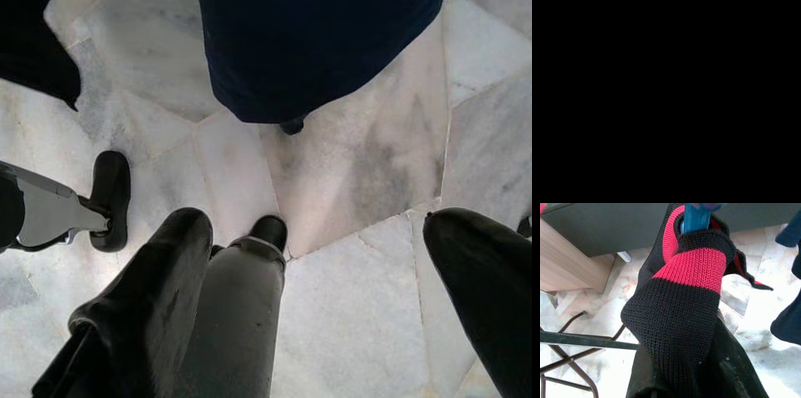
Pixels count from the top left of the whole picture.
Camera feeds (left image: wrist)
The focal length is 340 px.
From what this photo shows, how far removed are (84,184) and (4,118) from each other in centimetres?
20.4

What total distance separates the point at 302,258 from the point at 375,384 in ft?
0.939

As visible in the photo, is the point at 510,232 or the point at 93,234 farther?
the point at 93,234

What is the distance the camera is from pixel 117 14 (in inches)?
24.35

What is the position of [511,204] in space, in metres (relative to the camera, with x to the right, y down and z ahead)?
(0.442, 0.018, 0.603)

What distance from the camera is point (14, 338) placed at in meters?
0.677

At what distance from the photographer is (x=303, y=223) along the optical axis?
2.055ft

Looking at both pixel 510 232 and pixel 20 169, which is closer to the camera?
pixel 510 232

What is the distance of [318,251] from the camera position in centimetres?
62.8

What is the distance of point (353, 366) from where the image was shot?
0.642 metres

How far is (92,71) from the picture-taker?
24.78 inches

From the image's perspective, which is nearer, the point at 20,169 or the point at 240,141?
the point at 20,169

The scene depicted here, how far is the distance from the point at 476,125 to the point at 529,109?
0.311 ft

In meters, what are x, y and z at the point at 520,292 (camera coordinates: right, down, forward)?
(0.049, 0.019, 0.065)

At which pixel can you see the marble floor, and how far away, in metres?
(365, 174), 0.613 metres

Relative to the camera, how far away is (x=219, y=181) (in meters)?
0.631

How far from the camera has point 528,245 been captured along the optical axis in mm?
71

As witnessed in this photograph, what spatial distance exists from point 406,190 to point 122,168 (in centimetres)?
52.7
